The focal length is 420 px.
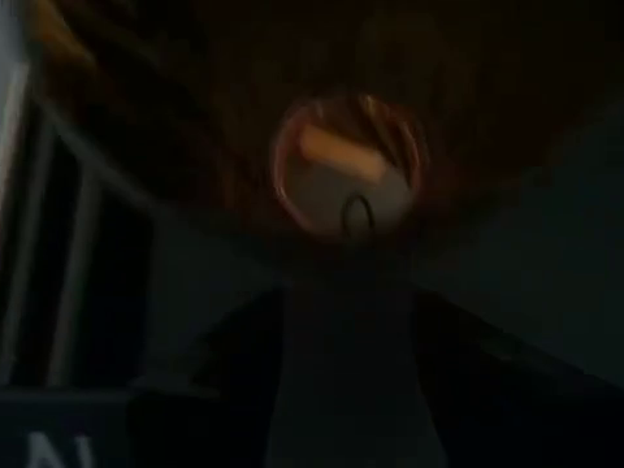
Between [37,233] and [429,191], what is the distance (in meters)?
0.136

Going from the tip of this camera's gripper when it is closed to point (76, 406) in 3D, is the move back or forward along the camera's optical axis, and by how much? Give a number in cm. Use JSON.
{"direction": "back", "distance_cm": 7.5}

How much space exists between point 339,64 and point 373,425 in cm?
12.2

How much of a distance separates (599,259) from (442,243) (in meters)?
0.051

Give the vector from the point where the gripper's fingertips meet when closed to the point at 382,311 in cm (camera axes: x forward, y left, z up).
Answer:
(3.1, -1.2, -0.6)

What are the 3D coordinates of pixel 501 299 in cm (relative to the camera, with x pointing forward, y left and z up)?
(13.7, -6.2, -2.2)

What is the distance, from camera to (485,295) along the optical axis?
5.43 inches

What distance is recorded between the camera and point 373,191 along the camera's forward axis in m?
0.147

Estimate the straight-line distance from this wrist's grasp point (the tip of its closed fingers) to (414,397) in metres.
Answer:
0.046

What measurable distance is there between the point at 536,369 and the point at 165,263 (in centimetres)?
11.8

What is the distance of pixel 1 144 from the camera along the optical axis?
147 mm

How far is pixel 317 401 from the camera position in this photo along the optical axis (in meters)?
0.136

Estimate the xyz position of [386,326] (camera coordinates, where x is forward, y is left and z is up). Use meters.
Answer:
(0.139, -0.025, -0.031)

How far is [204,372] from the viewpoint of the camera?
0.062 meters

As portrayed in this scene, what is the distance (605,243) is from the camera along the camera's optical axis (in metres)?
0.136

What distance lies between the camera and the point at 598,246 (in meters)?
0.137

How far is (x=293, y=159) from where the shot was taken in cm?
15.2

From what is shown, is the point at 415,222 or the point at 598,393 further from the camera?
the point at 415,222

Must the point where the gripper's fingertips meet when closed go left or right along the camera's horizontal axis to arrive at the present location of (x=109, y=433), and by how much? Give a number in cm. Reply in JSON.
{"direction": "left", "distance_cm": 2.8}

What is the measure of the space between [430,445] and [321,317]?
0.052 meters

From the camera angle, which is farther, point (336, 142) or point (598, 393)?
point (336, 142)

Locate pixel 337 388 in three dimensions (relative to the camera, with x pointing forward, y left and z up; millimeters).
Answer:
(137, -8, -50)

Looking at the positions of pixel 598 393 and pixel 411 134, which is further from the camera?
pixel 411 134

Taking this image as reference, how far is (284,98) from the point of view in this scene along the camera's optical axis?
0.497ft
